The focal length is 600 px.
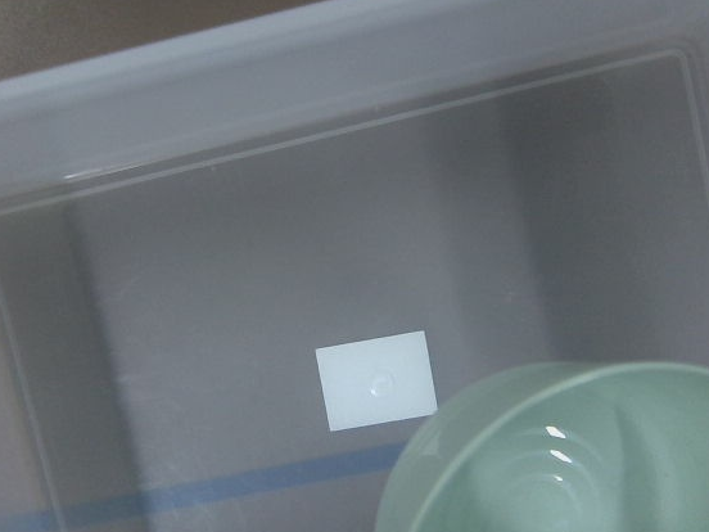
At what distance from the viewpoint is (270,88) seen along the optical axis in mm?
192

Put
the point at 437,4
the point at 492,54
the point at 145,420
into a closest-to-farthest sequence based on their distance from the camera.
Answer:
the point at 437,4 < the point at 492,54 < the point at 145,420

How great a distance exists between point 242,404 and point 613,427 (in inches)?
5.47

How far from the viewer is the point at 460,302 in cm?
24.1

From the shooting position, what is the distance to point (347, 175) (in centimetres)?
23.7

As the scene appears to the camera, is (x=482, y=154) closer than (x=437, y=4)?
No

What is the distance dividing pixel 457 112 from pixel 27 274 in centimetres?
18.5

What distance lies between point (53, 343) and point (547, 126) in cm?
21.8

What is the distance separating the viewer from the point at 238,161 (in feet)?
0.777

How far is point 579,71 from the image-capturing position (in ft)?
0.763

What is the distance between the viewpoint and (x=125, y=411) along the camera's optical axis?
24.6 cm

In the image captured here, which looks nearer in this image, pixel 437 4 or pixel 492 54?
pixel 437 4

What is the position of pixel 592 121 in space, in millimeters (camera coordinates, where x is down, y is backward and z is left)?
(-56, -235, -93)

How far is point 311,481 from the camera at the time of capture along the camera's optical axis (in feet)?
0.815

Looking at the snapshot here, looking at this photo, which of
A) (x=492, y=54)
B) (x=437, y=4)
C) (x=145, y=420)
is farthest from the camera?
(x=145, y=420)

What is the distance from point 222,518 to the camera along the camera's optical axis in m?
0.250

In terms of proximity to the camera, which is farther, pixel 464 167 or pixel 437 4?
pixel 464 167

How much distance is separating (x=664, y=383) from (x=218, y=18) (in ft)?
0.668

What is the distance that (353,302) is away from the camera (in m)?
0.242

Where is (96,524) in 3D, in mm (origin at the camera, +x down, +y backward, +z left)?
(109, -250, 108)

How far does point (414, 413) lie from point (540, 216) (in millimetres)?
94

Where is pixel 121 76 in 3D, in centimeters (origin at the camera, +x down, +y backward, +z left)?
(-4.5, -13.8, 5.5)

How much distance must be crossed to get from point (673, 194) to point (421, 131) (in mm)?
102
